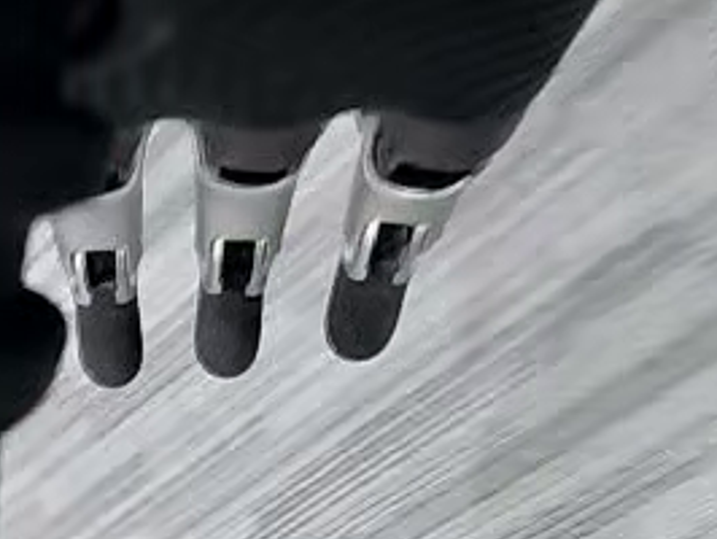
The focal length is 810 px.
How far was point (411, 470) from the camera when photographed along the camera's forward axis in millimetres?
608

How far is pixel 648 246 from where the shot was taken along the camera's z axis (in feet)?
1.963

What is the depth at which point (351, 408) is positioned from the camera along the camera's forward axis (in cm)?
64.0

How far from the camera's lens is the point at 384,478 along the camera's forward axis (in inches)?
24.12

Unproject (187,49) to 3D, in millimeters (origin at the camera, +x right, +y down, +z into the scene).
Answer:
(-16, -20, 78)

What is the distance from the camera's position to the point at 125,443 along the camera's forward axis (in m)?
0.709

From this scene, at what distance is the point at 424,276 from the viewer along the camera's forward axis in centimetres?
65.0

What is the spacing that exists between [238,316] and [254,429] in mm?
498

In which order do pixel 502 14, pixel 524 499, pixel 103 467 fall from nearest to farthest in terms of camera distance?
pixel 502 14, pixel 524 499, pixel 103 467

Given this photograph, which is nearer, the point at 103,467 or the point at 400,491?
the point at 400,491

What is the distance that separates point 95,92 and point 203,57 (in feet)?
0.056

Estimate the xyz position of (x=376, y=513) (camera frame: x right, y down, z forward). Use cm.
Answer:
(1.7, 18.1, 60.7)

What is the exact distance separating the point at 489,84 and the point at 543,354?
515mm

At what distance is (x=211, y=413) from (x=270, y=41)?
0.629 meters

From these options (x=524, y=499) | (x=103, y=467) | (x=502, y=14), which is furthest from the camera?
(x=103, y=467)

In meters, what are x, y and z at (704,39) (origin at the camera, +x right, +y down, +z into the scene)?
(0.213, -0.139, 0.626)

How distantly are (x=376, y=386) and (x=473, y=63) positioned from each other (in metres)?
0.552

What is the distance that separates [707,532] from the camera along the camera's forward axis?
53.3 cm

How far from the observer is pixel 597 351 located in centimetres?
58.9

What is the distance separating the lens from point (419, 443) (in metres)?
0.612

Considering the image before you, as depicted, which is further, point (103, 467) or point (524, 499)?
point (103, 467)

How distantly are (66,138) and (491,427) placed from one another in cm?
56.3
